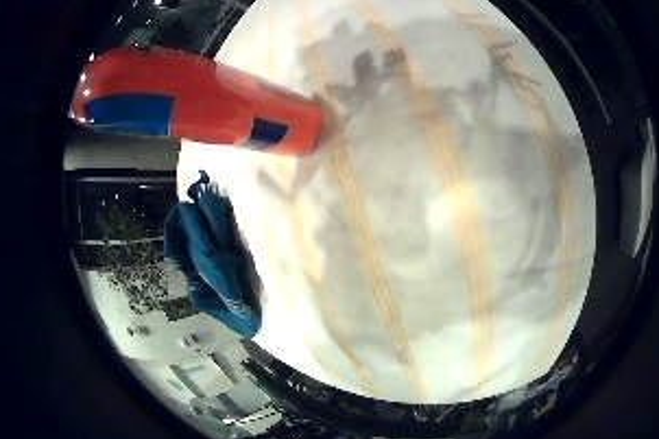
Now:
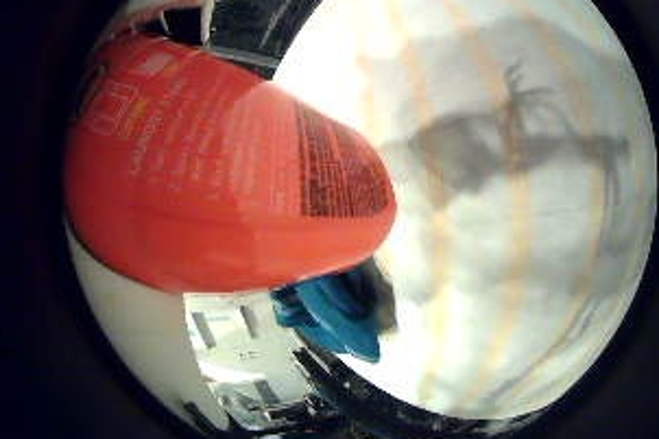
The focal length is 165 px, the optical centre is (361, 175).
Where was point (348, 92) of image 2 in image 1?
hidden
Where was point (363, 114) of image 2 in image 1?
hidden
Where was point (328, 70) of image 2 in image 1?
hidden
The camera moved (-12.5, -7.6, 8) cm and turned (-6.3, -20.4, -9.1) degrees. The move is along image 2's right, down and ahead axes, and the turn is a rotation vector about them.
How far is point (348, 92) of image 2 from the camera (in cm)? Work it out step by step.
In image 1: hidden, so can't triangulate
Depth ≈ 22.6 cm
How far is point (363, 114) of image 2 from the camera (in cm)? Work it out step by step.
In image 1: hidden, so can't triangulate
Depth ≈ 20.1 cm
